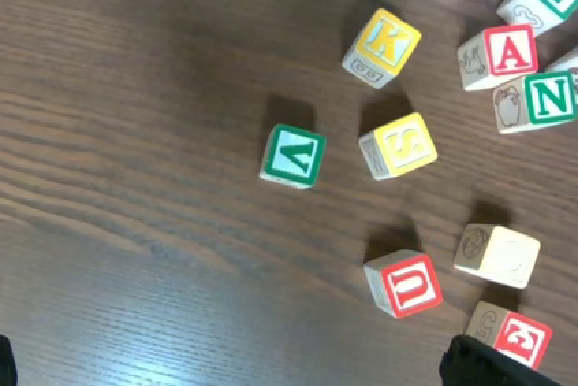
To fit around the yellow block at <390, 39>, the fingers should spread 0.031 m.
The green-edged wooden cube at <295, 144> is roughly 0.033 m across.
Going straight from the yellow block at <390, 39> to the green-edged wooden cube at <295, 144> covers 0.084 m.
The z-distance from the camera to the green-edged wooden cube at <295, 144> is 0.257 m.
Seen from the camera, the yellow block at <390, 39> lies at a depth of 0.260 m.
